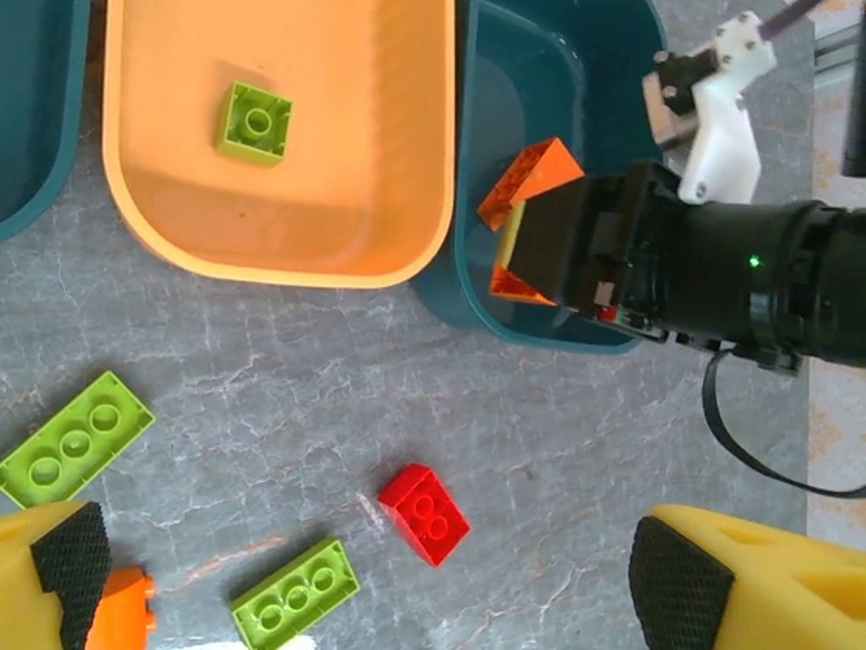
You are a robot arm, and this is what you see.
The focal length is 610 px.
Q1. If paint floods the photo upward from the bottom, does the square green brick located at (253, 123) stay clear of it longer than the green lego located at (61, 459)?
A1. Yes

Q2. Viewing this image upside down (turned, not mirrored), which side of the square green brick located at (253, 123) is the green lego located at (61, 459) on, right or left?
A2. Right

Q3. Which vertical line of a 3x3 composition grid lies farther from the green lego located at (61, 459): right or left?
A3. Right

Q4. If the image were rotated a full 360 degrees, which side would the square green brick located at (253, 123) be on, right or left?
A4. Left

